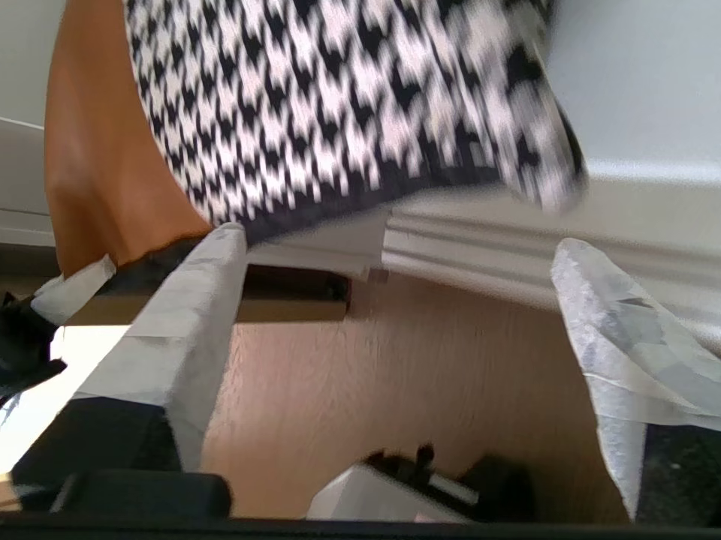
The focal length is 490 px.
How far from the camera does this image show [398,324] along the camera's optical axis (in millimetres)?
960

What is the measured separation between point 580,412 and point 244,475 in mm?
972

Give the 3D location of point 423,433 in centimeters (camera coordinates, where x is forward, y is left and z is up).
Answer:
(91.2, -11.8, -30.7)

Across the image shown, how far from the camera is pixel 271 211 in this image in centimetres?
24.9

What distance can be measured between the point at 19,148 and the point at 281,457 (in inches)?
38.05

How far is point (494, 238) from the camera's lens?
2.426 feet

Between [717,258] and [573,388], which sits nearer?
[717,258]

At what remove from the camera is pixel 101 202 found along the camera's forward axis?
35.3 cm

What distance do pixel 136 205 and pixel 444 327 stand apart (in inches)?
25.54

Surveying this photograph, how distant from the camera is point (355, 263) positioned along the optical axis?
2.862 feet

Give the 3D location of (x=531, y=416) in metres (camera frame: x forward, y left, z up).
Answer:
(0.765, -0.269, -0.232)

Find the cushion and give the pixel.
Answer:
[339,97]

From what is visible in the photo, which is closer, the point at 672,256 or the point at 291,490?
the point at 672,256

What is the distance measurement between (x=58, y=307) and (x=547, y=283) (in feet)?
1.921

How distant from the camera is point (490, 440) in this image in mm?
814

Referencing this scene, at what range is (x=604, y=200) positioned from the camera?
24.97 inches

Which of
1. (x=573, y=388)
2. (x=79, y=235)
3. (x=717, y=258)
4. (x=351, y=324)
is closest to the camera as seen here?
(x=79, y=235)

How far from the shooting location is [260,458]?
50.54 inches
